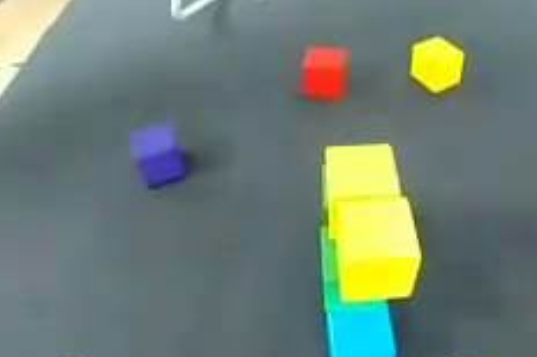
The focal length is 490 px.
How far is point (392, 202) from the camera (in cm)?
19.4
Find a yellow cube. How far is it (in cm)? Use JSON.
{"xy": [378, 256], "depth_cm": 17.8}
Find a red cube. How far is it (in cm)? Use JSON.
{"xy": [327, 63], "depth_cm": 36.8}
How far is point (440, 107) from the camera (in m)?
0.365
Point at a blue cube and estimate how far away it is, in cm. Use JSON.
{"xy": [357, 325], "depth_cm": 22.2}
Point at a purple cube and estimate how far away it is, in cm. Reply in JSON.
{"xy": [158, 156], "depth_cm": 32.2}
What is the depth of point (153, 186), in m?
0.337
